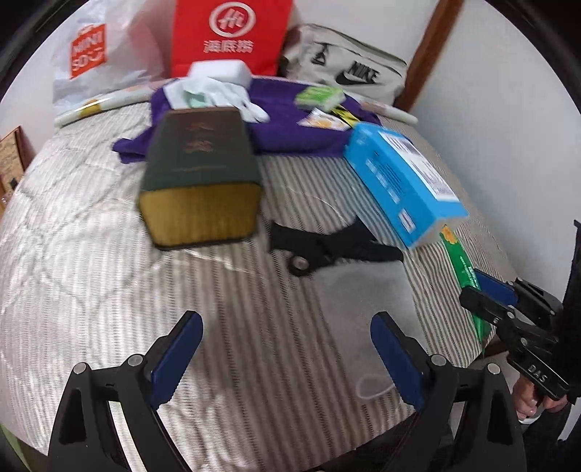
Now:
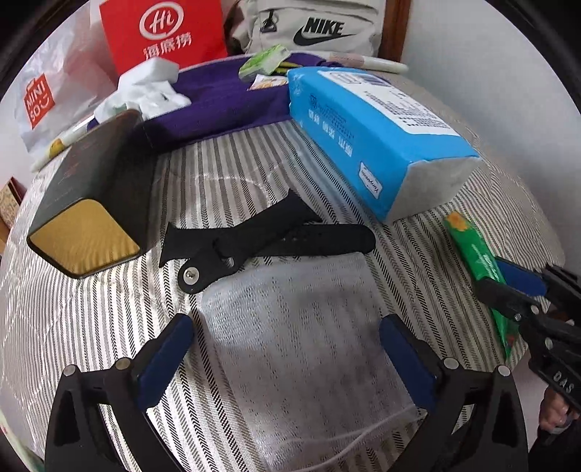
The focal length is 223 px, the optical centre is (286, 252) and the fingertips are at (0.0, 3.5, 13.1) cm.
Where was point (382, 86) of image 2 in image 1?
[417, 155]
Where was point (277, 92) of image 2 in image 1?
[341, 135]
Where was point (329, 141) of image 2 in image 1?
[379, 187]
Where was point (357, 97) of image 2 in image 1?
[408, 166]
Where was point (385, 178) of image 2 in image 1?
[419, 223]
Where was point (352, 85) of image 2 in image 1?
[403, 153]
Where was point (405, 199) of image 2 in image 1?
[427, 236]
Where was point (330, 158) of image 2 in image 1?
[376, 198]
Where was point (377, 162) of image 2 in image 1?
[416, 212]
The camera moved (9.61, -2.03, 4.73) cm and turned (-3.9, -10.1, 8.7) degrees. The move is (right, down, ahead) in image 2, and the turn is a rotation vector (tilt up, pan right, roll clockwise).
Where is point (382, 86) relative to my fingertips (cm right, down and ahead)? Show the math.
In image 1: (417, 155)
Lens distortion: too large to triangulate
Depth ≈ 13.6 cm
Right of the camera ≈ 8.1 cm
Down from the camera ≈ -13.9 cm
From the fingertips = (right, down, depth) - fingertips = (8.1, -13.9, 13.6) - (0.0, 3.5, 13.1) = (8.1, -17.4, 0.5) cm
Would closing now pinch that exact spot? no
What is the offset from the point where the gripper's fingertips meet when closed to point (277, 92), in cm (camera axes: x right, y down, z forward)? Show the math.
In image 1: (341, 135)
Lens distortion: too large to triangulate
Depth ≈ 17.5 cm
Right of the camera ≈ -0.9 cm
Down from the camera ≈ -15.4 cm
From the fingertips = (right, down, depth) - fingertips = (-0.9, -15.4, 17.5) - (0.0, 3.5, 13.1) = (-0.9, -18.9, 4.4) cm
Would closing now pinch that exact spot? no
